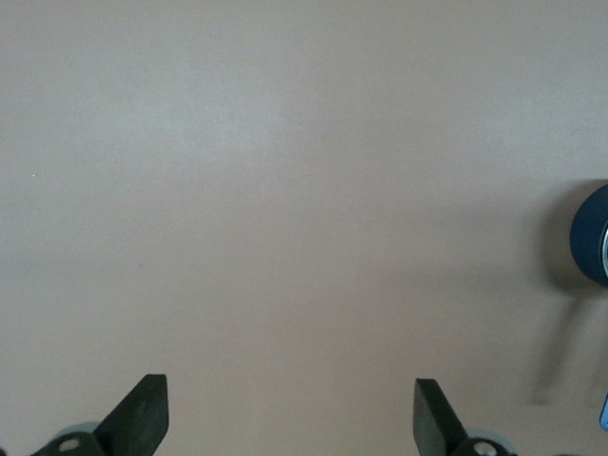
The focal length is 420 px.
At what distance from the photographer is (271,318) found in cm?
64.2

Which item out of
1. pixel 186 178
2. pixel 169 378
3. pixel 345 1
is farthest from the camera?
pixel 169 378

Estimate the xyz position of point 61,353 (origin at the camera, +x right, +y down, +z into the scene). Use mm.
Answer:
(-393, 204, 678)

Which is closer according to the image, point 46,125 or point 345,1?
point 345,1

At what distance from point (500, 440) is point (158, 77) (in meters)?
0.756

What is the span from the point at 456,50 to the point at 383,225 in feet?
0.843

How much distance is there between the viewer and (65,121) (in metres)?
0.623

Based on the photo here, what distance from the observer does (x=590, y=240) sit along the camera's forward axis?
53.5cm

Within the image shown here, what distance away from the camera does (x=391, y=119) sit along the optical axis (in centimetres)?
58.7

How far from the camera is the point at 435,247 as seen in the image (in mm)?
607

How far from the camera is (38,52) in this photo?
611mm

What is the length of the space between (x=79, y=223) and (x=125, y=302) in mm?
139

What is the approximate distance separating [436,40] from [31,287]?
2.323 feet

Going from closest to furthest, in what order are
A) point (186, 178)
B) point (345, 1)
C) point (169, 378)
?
point (345, 1), point (186, 178), point (169, 378)

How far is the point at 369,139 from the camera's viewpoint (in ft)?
1.946

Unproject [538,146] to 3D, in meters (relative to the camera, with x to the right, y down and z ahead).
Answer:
(0.328, -0.114, 0.576)

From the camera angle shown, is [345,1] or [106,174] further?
[106,174]

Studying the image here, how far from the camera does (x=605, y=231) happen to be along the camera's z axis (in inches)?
19.84

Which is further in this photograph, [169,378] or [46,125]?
[169,378]

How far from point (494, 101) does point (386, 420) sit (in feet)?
1.664

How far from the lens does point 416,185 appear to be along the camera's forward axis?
0.597 m

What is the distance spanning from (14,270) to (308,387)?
496 mm

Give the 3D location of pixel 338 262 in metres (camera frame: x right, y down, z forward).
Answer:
(0.052, 0.051, 0.621)
